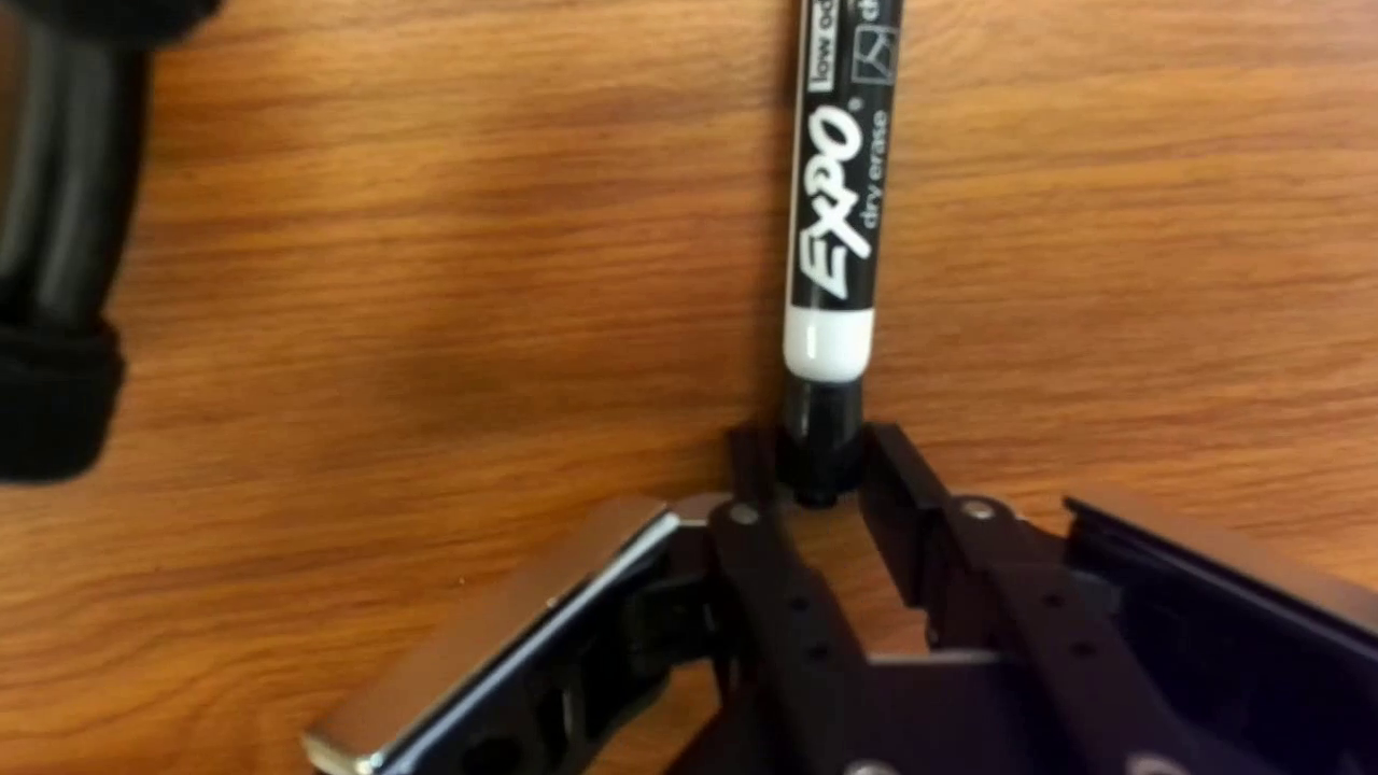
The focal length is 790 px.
Tip to tip, the black cap at pixel (820, 434) measures about 1 inch.
The distance from the camera to the black cap at pixel (820, 434) is 6 inches.
